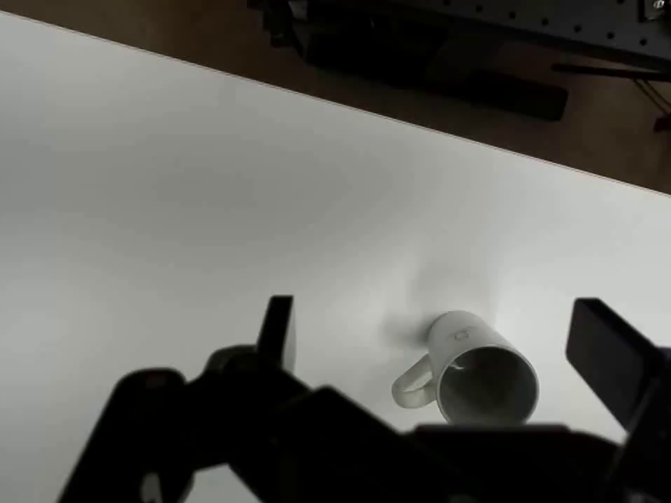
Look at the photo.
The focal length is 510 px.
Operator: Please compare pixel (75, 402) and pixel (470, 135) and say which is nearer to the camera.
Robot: That would be pixel (75, 402).
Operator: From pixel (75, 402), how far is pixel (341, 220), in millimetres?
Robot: Just about 369 mm.
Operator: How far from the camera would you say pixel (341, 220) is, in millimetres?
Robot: Pixel (341, 220) sits about 535 mm away.
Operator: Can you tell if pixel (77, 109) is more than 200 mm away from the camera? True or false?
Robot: True.
